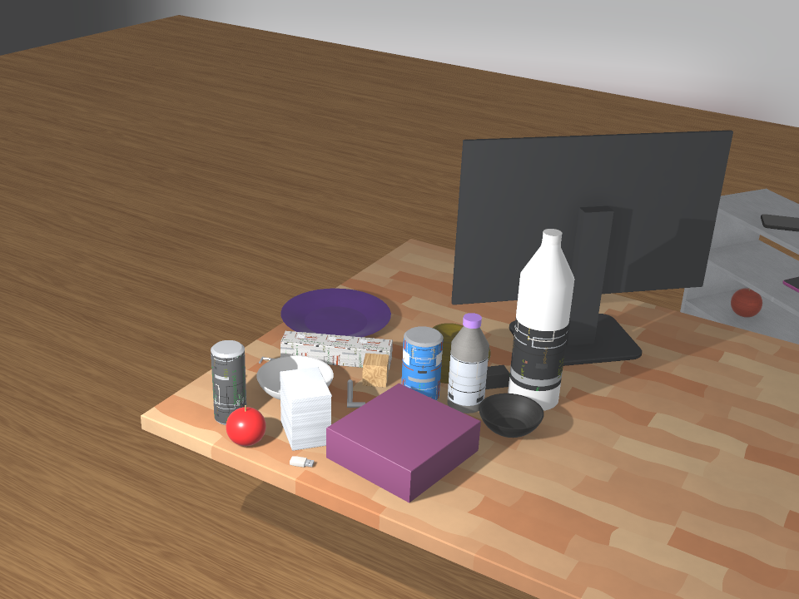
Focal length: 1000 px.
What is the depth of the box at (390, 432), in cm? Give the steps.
Actual span: about 18.0 cm
Endpoints: (353, 412), (454, 467)
Span in the image = sqrt((454 - 353)^2 + (467 - 412)^2) = 115 px
Distance = focal length * actual span / span in the image = 1000 * 18.0 / 115 = 156.5 cm
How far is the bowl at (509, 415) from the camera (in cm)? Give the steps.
Actual span: about 10.3 cm
Endpoints: (480, 415), (543, 415)
Span in the image = 543 - 480 = 63 px
Distance = focal length * actual span / span in the image = 1000 * 10.3 / 63 = 163.5 cm
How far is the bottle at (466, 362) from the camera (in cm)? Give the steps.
Actual span: about 6.0 cm
Endpoints: (450, 361), (487, 364)
Span in the image = sqrt((487 - 450)^2 + (364 - 361)^2) = 37 px
Distance = focal length * actual span / span in the image = 1000 * 6.0 / 37 = 162.2 cm
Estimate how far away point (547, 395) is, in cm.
169.4
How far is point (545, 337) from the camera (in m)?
1.640
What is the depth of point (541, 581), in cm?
133.9
